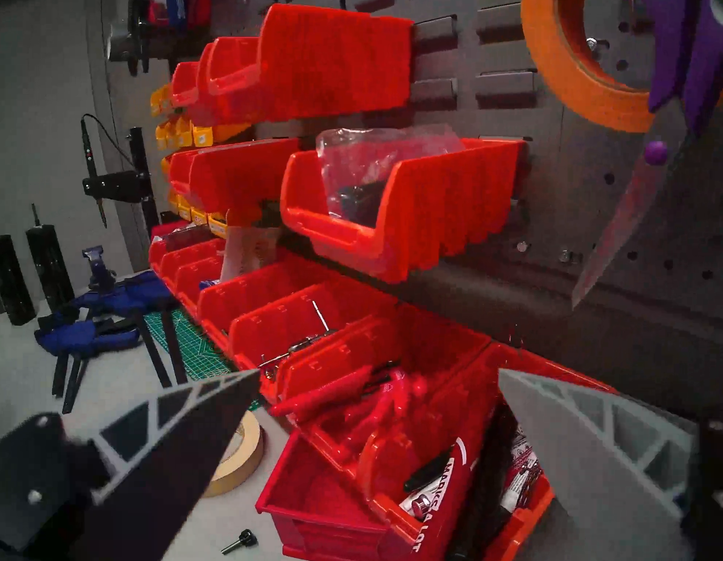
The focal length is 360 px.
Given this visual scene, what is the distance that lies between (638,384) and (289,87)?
1.141 feet

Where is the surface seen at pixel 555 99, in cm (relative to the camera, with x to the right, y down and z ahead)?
(14.0, -13.1, 23.5)

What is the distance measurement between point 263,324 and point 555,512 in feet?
1.15

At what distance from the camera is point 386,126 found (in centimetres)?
36.3

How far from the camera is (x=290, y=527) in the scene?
0.27m

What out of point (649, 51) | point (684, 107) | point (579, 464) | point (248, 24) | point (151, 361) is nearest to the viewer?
point (579, 464)

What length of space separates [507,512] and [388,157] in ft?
0.78

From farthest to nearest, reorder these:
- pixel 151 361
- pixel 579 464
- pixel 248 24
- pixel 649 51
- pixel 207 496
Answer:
pixel 151 361
pixel 248 24
pixel 207 496
pixel 649 51
pixel 579 464

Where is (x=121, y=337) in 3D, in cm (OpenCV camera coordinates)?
(-42.3, 10.0, 59.9)

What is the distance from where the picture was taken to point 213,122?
0.36m

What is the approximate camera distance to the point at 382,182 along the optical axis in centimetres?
24.6

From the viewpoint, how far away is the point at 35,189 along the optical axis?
70.38 inches

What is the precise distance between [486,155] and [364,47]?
13.9cm

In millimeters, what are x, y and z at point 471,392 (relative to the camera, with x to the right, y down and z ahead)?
(83, 85, 263)

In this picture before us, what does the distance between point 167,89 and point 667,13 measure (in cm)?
84.1

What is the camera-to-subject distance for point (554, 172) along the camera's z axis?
252 millimetres

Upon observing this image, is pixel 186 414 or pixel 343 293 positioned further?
pixel 343 293

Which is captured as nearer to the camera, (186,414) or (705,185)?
(186,414)

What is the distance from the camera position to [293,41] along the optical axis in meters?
0.23

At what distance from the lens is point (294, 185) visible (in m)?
0.24

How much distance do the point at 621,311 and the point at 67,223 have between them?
264.9 centimetres

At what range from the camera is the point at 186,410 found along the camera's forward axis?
0.08 m

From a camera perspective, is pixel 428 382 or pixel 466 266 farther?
pixel 466 266
